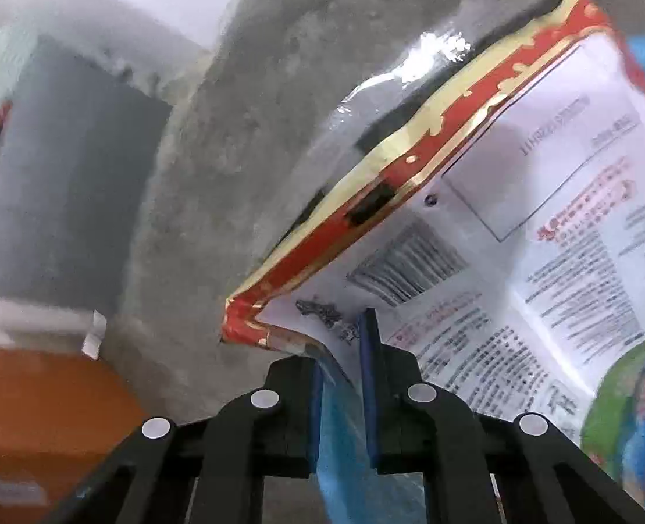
Where along the depth axis is pixel [100, 228], counting from the camera in cm? Just the number. 73.9
Measure the straight-line distance from pixel [88, 96] to pixel [295, 1]. Use cm. Just the number. 52.8
Need to know the nearer one: pixel [215, 213] or pixel [218, 386]. pixel [218, 386]
